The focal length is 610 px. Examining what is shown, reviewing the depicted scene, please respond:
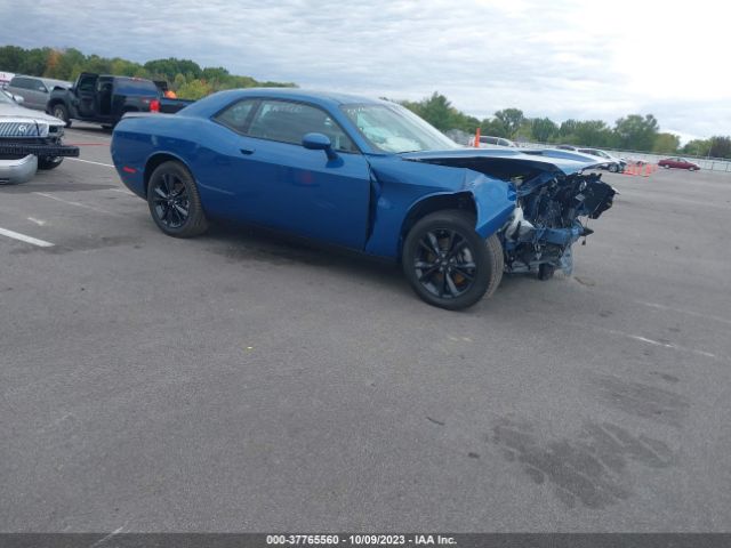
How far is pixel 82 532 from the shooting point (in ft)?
7.16

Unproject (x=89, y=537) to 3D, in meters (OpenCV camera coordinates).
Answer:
(-0.97, 0.93, 2.16)

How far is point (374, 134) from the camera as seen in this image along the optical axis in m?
5.25

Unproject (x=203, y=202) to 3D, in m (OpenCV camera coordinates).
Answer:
(-1.58, -0.70, 6.02)

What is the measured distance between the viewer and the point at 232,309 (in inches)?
175

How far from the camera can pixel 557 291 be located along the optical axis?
577 cm

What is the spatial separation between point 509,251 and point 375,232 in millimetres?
1114

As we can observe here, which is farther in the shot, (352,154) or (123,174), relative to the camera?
(123,174)

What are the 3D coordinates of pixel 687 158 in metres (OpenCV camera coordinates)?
(34.03, -12.27, 65.06)

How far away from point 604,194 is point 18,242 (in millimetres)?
5371

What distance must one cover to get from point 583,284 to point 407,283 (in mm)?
1930

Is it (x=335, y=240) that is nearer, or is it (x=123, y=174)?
(x=335, y=240)

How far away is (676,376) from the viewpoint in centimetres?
400

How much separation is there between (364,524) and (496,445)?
0.88 meters

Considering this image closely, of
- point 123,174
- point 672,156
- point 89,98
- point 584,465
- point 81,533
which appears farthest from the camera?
point 672,156

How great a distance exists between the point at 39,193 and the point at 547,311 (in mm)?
6755

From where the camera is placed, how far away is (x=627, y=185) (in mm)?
22453

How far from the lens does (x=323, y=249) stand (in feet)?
18.3

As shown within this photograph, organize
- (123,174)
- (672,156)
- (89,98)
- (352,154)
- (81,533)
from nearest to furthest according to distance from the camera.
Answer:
(81,533)
(352,154)
(123,174)
(89,98)
(672,156)

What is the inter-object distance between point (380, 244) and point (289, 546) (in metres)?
3.11

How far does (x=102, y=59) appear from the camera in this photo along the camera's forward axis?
77.2m

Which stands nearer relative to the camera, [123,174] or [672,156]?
[123,174]

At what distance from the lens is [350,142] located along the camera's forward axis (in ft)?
16.8
